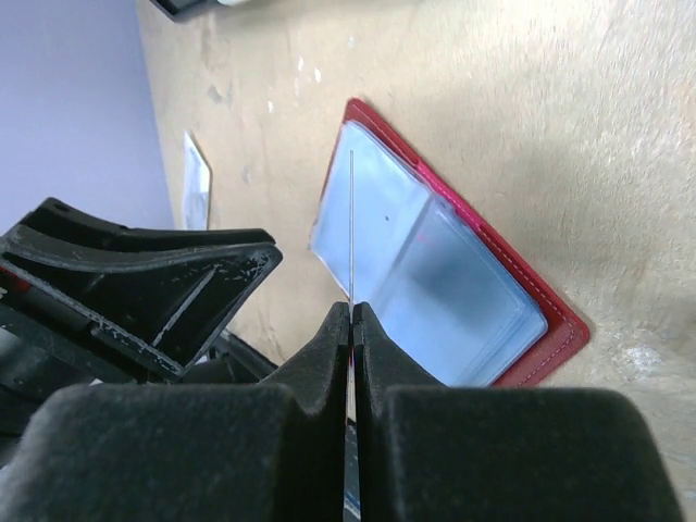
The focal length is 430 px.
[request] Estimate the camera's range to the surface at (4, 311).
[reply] Roughly 17.8 cm.
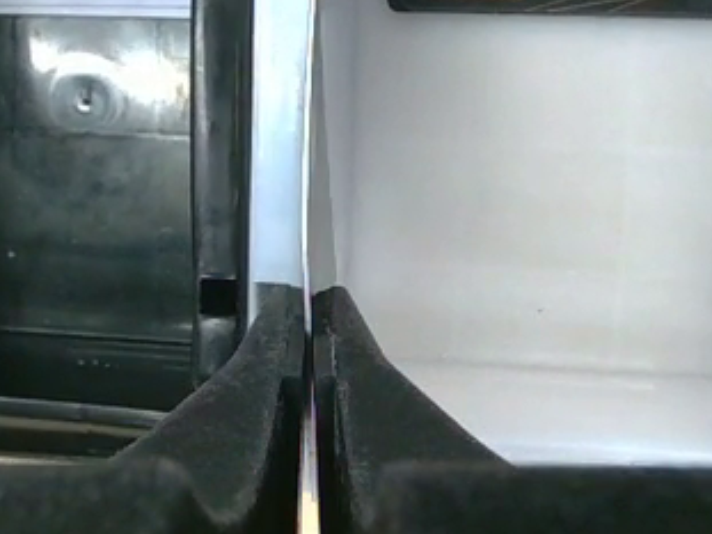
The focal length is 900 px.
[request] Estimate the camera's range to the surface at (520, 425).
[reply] Roughly 21.6 cm.
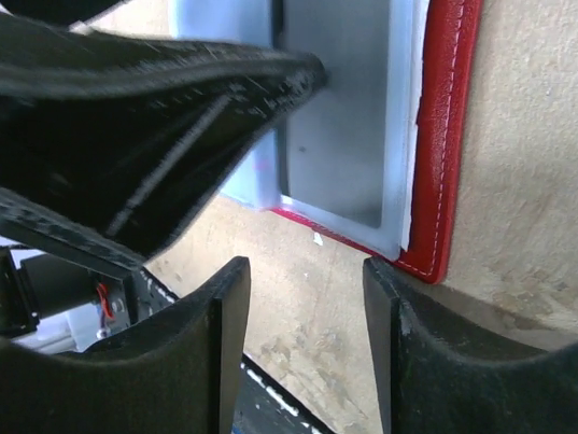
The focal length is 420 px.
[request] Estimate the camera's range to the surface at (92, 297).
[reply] Roughly 44.6 cm.
